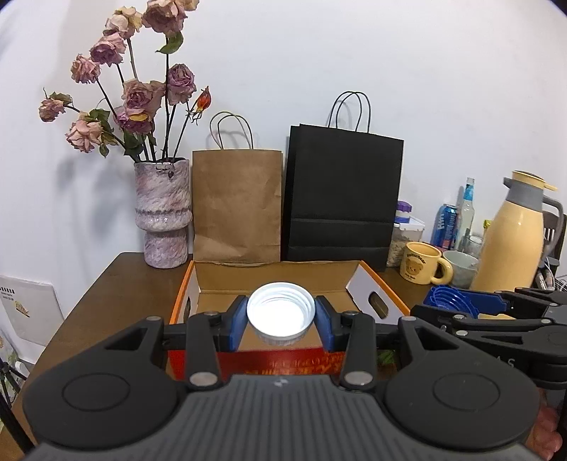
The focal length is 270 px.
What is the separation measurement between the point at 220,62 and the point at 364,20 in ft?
1.33

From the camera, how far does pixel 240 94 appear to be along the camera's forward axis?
0.56 metres

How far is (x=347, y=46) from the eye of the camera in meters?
0.54

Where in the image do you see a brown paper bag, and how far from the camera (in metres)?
(237,205), 0.581 metres

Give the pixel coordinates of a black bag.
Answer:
[342,198]

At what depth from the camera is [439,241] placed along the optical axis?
0.73 m

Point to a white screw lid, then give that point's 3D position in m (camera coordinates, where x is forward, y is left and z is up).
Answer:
(280, 312), at (0.142, 0.001, -0.041)

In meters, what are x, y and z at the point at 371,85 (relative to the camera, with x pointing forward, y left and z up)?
(0.583, -0.233, 0.395)

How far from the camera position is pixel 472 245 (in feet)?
2.22

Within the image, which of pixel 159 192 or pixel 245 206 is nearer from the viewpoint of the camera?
pixel 159 192

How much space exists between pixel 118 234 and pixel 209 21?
60.9 cm

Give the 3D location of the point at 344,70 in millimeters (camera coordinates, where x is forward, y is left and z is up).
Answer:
(562, -158, 423)

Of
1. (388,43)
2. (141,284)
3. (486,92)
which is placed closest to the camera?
(141,284)

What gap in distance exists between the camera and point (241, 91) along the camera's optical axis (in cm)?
55.3

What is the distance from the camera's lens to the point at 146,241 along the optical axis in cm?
54.9

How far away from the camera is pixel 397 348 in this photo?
0.290ft

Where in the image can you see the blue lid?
(450, 299)

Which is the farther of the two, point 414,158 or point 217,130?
point 414,158

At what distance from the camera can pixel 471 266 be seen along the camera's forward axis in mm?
545

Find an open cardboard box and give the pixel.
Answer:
[273,279]

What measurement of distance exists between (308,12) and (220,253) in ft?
2.14

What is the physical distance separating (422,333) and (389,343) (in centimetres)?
1.6
